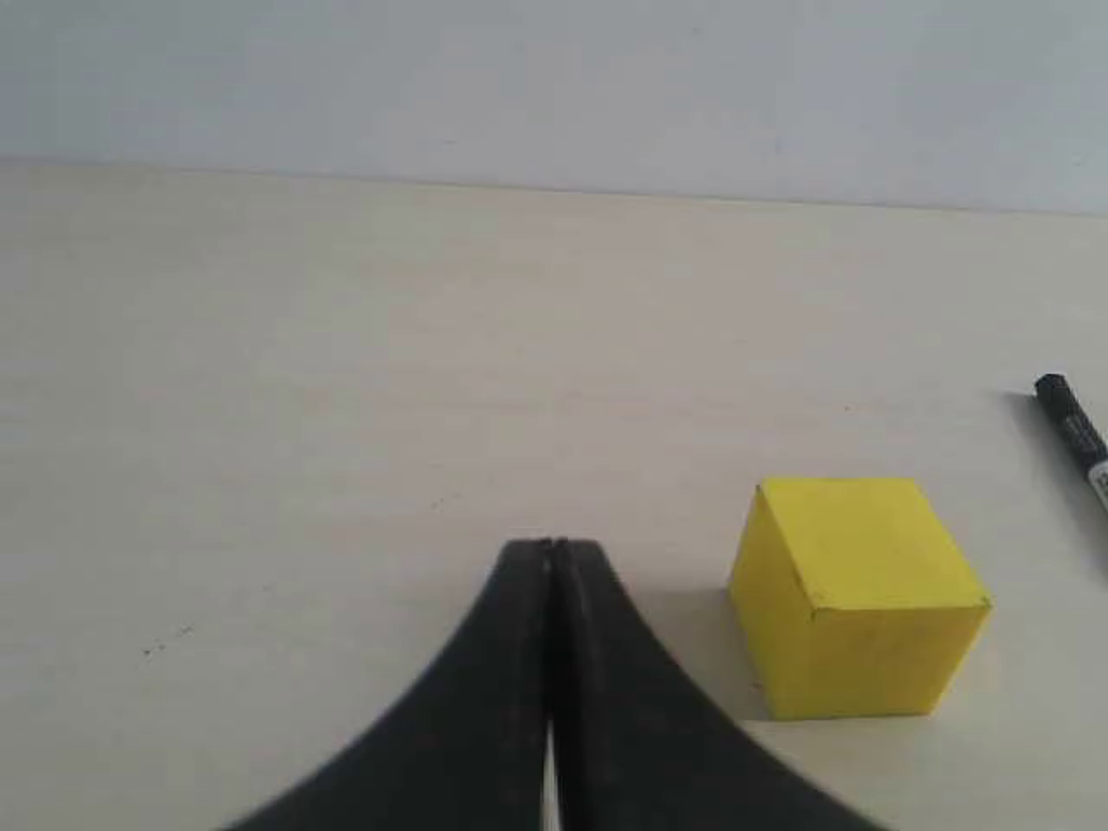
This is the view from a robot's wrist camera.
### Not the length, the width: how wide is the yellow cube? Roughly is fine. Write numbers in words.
ten centimetres

